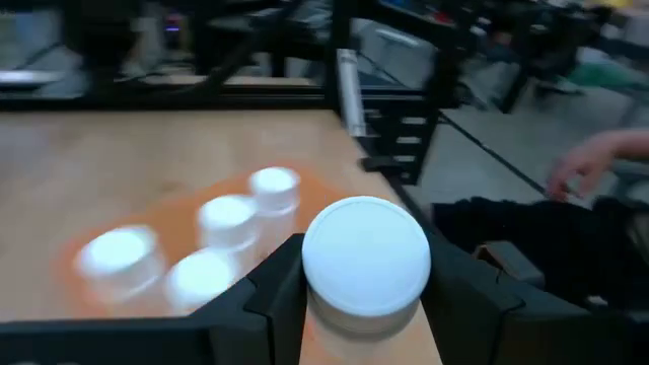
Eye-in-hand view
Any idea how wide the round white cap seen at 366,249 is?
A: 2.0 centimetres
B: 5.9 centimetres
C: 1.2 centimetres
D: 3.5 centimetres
D: 3.5 centimetres

